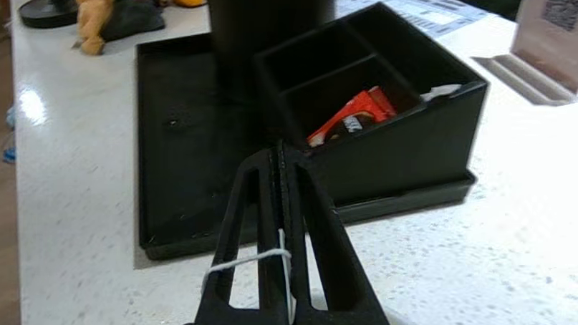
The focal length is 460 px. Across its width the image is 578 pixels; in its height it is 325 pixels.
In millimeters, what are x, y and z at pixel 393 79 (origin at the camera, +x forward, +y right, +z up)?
(344, 73, 59)

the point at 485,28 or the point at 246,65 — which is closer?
the point at 246,65

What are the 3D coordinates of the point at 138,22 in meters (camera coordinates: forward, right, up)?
(0.658, -0.220, 0.204)

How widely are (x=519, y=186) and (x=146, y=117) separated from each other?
1.126 feet

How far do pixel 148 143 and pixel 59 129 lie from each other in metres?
0.113

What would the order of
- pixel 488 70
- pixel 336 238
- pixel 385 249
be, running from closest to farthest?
pixel 336 238, pixel 385 249, pixel 488 70

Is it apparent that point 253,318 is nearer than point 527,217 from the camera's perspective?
Yes

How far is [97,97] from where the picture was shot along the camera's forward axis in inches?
20.20

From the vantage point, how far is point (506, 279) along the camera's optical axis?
0.302m

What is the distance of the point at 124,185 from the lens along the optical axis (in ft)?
1.261

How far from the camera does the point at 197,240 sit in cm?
31.0

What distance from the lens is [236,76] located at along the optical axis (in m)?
0.465

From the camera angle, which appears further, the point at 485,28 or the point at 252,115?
the point at 485,28

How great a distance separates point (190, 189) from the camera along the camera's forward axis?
0.370 metres

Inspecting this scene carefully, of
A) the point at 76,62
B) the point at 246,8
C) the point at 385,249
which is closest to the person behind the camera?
the point at 385,249

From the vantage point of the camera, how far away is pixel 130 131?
452 mm

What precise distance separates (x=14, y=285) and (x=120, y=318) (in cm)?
133.6

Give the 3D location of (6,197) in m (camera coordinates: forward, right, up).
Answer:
(1.706, -1.121, -0.139)

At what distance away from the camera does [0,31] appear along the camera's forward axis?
322.9 cm

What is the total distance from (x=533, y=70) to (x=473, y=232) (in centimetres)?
24.1

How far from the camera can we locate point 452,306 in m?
0.287

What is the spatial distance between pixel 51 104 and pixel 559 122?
51.6 centimetres

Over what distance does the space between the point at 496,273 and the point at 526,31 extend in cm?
29.8
